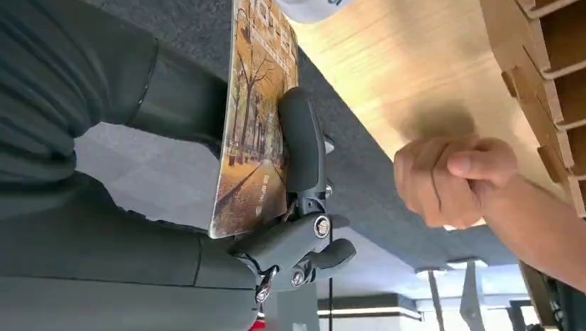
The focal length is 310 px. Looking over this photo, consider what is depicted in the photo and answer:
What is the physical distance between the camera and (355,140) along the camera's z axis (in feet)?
5.141

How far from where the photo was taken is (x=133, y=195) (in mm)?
2239

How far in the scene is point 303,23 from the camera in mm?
198

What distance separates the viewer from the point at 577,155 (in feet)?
0.463

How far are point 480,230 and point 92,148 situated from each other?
2.927 m

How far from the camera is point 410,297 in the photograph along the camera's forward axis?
5.129 metres

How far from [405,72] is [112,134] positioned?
1.706 meters

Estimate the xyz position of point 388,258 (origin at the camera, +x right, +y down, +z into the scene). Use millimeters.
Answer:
(1041, 1016, 3337)

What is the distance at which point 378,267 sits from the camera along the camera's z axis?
11.992 ft

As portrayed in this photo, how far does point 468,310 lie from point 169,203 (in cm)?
294.7

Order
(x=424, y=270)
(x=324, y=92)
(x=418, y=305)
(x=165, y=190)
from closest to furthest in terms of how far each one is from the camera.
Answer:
(x=324, y=92)
(x=165, y=190)
(x=424, y=270)
(x=418, y=305)

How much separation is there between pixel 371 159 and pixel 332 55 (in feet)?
5.015

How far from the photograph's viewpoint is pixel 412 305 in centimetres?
504.7

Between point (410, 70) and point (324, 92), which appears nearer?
point (410, 70)

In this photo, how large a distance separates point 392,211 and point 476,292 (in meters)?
1.571

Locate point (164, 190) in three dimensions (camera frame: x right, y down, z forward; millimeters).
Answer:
(-902, 176, 2148)

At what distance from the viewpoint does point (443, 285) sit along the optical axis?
4134 mm

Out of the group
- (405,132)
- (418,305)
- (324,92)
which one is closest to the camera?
(405,132)

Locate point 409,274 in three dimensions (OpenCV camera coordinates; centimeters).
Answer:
(148.0, 138.8, 389.5)

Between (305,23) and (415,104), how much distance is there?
136 mm

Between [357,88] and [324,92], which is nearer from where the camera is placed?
[357,88]

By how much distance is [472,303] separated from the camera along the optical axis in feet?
9.781
